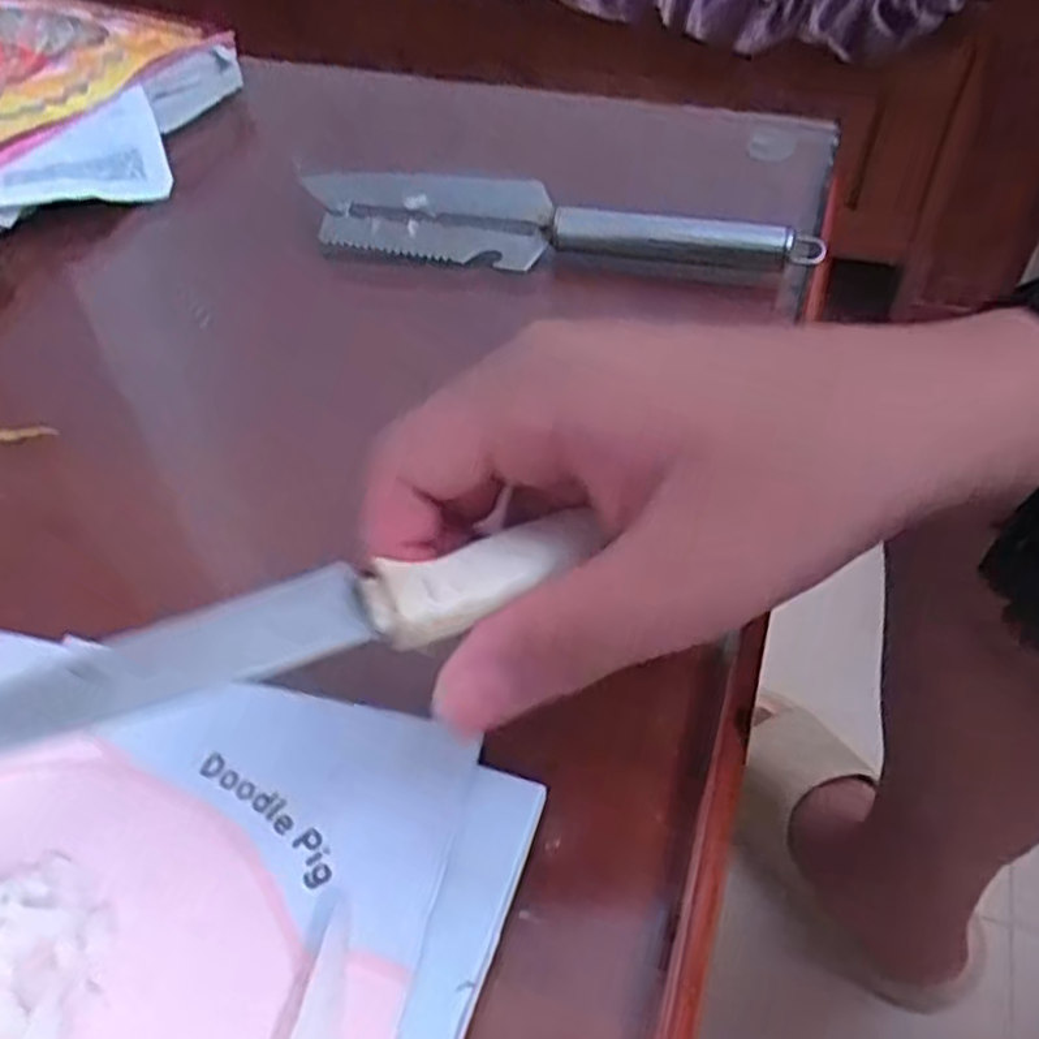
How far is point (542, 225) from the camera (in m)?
0.370
